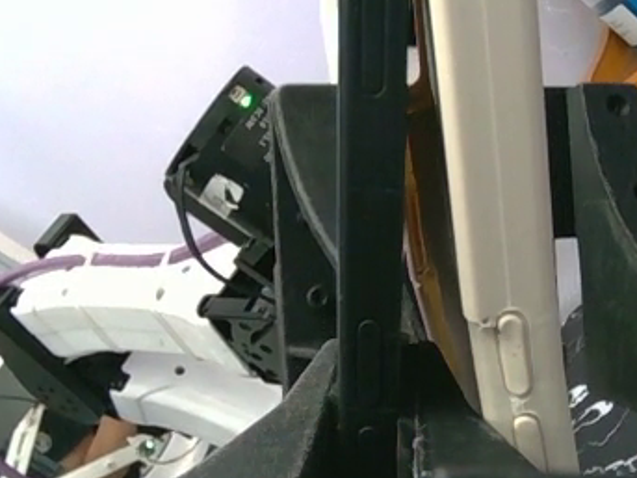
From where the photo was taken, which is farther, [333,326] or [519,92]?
[333,326]

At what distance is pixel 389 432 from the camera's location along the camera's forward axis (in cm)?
9.5

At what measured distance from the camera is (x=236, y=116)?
1.050 feet

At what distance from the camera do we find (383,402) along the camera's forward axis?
103 mm

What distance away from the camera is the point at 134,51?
762 millimetres

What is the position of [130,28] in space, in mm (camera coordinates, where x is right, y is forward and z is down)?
(-165, 754, -188)

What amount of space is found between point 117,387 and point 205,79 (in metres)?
0.32

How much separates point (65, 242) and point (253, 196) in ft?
0.85

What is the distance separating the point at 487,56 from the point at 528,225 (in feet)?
0.07

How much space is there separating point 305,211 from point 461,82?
0.13m

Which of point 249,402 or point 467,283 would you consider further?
point 249,402

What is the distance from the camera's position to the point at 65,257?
0.52 m

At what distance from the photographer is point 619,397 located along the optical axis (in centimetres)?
22.5

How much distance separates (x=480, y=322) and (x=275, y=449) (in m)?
0.03

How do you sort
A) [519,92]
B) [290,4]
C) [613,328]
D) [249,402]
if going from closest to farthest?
[519,92], [613,328], [249,402], [290,4]

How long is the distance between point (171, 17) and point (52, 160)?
0.632ft

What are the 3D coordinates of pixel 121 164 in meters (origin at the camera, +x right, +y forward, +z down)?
(-0.187, 0.813, -0.071)

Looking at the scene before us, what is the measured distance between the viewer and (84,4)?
2.466 ft

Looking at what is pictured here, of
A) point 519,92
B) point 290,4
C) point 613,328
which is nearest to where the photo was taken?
point 519,92

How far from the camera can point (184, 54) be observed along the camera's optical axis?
75.5cm

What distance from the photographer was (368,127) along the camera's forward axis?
10.0cm

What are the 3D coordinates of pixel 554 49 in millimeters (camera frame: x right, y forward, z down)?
(212, 704, -170)
